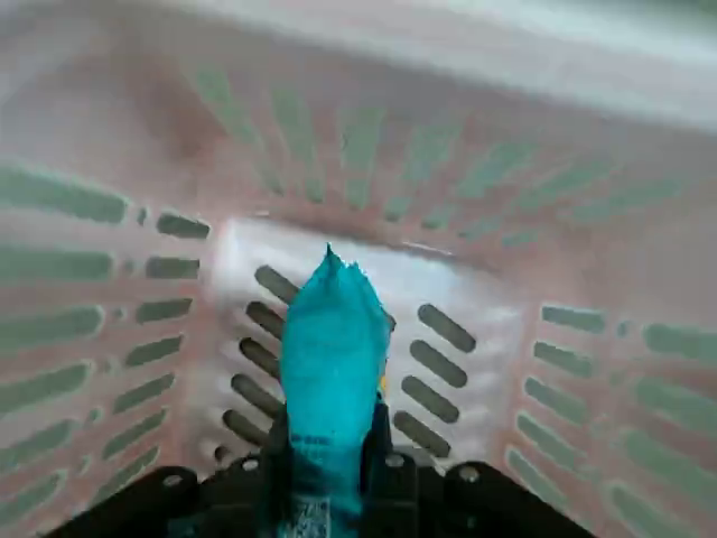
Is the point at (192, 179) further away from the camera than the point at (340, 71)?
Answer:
Yes
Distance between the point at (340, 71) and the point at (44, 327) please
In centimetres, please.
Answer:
9.7
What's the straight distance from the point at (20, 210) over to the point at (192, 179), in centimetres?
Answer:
6.6
